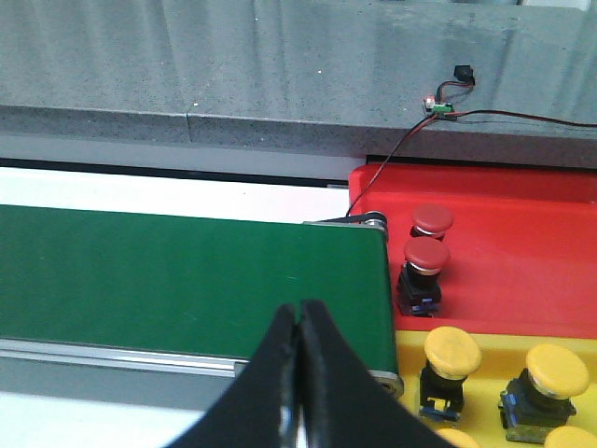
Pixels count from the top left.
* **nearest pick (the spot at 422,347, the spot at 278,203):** spot at 422,347
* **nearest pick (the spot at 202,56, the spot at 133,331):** spot at 133,331
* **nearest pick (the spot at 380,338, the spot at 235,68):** spot at 380,338
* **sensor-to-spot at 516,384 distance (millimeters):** 333
